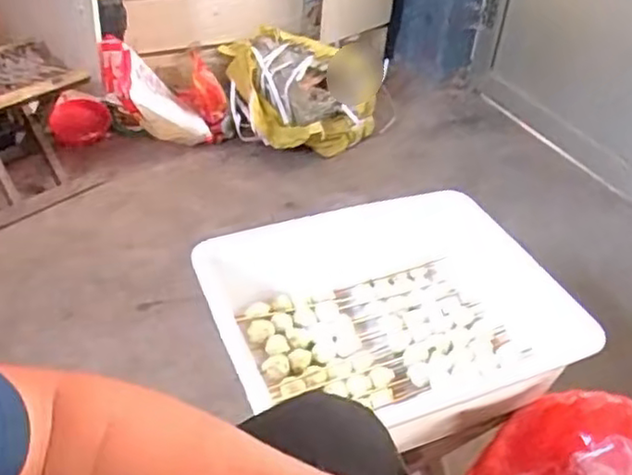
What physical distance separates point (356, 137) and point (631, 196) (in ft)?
2.000

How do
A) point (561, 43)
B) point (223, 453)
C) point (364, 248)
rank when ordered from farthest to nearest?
1. point (561, 43)
2. point (364, 248)
3. point (223, 453)

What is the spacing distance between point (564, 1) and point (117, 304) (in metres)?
1.252

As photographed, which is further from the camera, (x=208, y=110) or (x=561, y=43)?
(x=561, y=43)

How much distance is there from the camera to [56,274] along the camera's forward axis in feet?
3.852

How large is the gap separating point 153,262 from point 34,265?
200 mm

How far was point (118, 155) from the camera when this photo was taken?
57.07 inches

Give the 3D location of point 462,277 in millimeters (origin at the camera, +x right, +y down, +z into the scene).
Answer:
(178, 47, 816)

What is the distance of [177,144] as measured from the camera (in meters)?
1.458

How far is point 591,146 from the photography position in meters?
1.455

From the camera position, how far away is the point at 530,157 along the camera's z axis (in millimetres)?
1527

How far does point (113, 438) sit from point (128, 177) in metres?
1.134

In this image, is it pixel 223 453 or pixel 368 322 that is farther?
pixel 368 322

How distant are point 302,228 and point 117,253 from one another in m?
0.611

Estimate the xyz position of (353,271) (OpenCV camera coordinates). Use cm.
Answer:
(4.6, 4.0, 80.3)

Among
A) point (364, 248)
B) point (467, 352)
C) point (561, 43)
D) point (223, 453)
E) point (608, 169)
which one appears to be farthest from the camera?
point (561, 43)

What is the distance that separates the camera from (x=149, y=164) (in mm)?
1430

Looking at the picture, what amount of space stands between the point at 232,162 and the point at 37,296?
511 millimetres

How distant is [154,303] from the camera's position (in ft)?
3.692

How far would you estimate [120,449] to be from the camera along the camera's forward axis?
0.317m

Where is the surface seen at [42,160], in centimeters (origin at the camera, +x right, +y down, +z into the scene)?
(-55.3, -15.6, 132.8)

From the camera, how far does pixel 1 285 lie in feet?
3.776

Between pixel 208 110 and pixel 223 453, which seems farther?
pixel 208 110
